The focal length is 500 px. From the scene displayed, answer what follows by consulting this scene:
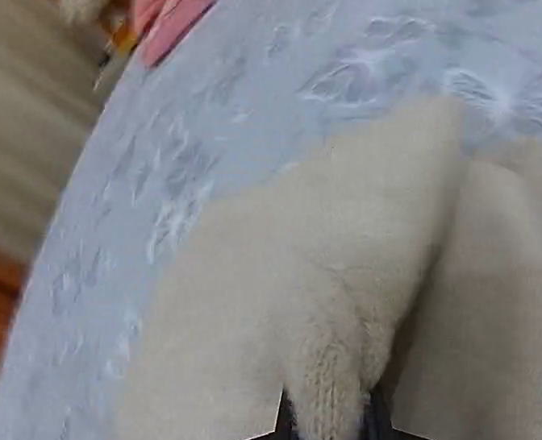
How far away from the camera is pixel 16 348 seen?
0.813 meters

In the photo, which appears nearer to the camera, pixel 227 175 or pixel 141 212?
pixel 227 175

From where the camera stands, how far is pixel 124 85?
4.531 feet

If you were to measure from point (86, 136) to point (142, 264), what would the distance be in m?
1.740

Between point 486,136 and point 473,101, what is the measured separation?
36 millimetres

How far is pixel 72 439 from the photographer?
455mm

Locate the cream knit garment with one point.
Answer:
(331, 284)

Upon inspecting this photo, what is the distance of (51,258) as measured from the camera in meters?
0.927

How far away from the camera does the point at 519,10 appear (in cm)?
31.3

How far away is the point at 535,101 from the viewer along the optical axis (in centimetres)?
25.6

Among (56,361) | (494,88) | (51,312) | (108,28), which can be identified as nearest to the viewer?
(494,88)

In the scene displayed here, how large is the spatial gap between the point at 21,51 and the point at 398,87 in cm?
214.4

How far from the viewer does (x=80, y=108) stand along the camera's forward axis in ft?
6.964

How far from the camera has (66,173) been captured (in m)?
1.938

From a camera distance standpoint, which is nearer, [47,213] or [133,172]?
[133,172]

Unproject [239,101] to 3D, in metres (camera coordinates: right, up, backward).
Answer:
(-0.039, 0.143, -0.592)

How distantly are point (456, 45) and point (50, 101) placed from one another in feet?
6.713

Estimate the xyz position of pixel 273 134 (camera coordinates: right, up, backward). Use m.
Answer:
(0.002, 0.081, -0.472)
